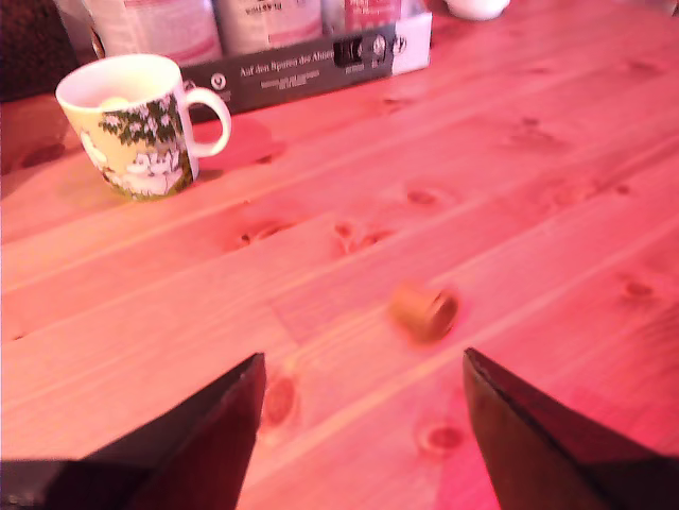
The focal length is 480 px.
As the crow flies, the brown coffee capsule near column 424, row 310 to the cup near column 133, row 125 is 22.3 centimeters.
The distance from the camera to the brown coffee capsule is 28.4 centimeters.
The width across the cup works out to 9.3 centimeters.
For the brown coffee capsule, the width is 3.8 centimeters.
